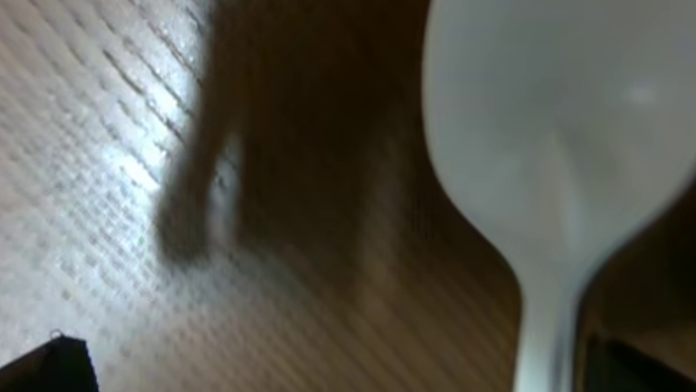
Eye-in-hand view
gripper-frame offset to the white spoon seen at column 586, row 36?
3.6 cm to the right, 5.4 cm up, 0.8 cm forward

